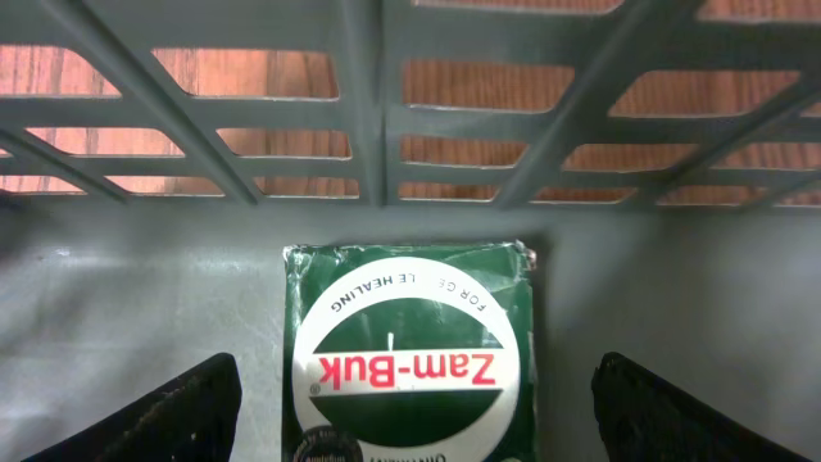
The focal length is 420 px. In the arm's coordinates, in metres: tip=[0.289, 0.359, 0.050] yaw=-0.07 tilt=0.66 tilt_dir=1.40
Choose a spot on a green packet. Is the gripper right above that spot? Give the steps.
Green packet: pixel (408, 374)
Going straight down, the gripper lands at: (407, 376)
Offset right in the picture ≈ 0.000 m
Offset up in the picture ≈ 0.001 m
Picture right, in the arm's axes = (cos(yaw), sin(yaw)) = (cos(-0.07), sin(-0.07)) = (0.998, -0.070)
Picture up, in the arm's axes = (-sin(yaw), cos(yaw)) = (0.070, 0.998)
Move = offset right * picture right + offset up * picture up = 0.000 * (0.998, -0.070) + 0.001 * (0.070, 0.998) = (0.000, 0.001) m
Target = tip + move = (0.289, 0.359) + (0.000, 0.001) = (0.289, 0.360) m
Distance to move = sqrt(0.000^2 + 0.001^2) = 0.001 m
Lined up (within 0.02 m)? 0.001 < 0.02, so yes
